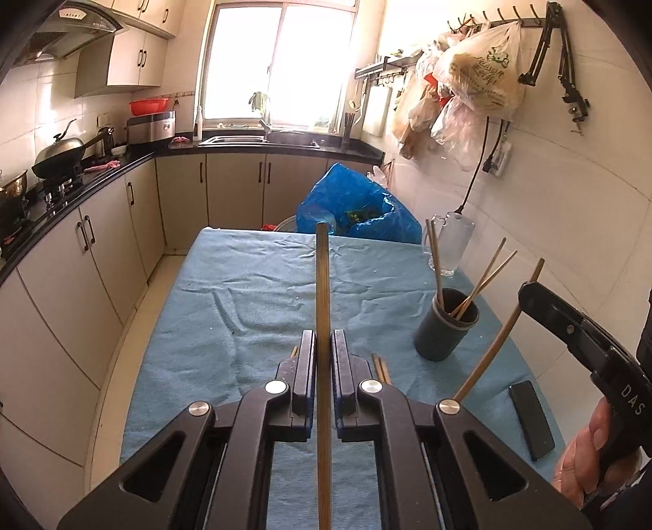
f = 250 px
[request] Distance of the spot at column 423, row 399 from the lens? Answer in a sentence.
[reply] The spot at column 423, row 399 has a depth from the camera of 314 millimeters.
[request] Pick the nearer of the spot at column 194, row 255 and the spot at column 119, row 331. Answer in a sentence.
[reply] Of the spot at column 194, row 255 and the spot at column 119, row 331, the camera is closer to the spot at column 194, row 255.
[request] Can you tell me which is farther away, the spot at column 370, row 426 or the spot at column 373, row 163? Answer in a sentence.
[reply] Of the spot at column 370, row 426 and the spot at column 373, row 163, the more distant from the viewpoint is the spot at column 373, row 163.
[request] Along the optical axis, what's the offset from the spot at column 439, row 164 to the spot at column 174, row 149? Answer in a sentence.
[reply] Relative to the spot at column 439, row 164, the spot at column 174, row 149 is further back by 303 millimeters.
